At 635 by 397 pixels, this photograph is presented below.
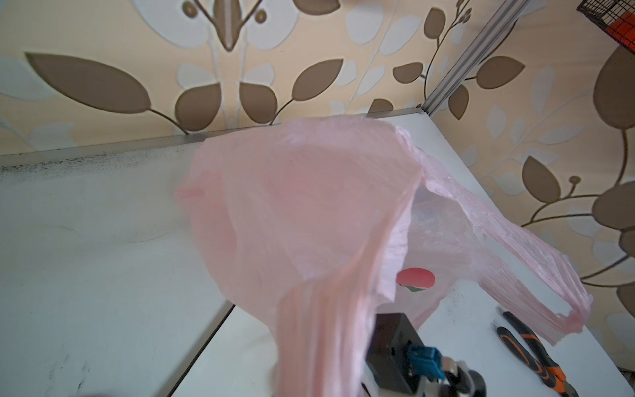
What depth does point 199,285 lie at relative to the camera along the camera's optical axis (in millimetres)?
291

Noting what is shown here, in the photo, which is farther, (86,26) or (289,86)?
(289,86)

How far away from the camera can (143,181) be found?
1.084 ft

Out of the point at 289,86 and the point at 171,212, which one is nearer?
the point at 171,212

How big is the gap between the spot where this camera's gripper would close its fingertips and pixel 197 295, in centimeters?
25.4

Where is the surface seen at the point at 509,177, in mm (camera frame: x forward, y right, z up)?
(579, 505, 51)

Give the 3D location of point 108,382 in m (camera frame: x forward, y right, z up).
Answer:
(0.228, -0.217, -0.179)

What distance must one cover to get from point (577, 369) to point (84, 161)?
88.7cm

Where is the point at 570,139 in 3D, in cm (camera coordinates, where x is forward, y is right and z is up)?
(47.1, 54.2, 11.9)

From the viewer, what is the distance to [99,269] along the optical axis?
0.880 ft

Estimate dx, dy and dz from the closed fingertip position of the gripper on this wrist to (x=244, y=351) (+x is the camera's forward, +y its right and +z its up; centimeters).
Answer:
(17.4, -8.8, -12.3)

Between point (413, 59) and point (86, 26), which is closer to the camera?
point (86, 26)

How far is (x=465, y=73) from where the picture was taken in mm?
598

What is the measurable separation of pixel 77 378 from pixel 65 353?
28 mm

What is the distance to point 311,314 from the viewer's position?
0.312 feet

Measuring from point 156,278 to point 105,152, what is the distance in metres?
0.21

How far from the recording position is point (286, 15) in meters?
0.32

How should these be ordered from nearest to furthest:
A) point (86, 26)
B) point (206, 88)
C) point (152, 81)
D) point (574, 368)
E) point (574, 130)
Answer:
1. point (86, 26)
2. point (152, 81)
3. point (206, 88)
4. point (574, 368)
5. point (574, 130)

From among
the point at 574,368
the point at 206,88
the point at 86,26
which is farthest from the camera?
the point at 574,368

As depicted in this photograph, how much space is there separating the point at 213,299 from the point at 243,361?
78mm

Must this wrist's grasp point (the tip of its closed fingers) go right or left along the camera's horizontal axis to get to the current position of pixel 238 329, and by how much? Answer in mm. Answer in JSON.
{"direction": "left", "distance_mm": 98}

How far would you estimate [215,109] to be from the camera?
1.286ft

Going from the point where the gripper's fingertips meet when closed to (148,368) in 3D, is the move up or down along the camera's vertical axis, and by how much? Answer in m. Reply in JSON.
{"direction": "down", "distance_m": 0.123}

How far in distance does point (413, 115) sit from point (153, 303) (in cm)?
69.4

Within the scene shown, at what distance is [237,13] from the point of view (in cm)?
29.1

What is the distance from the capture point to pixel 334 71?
0.44 metres
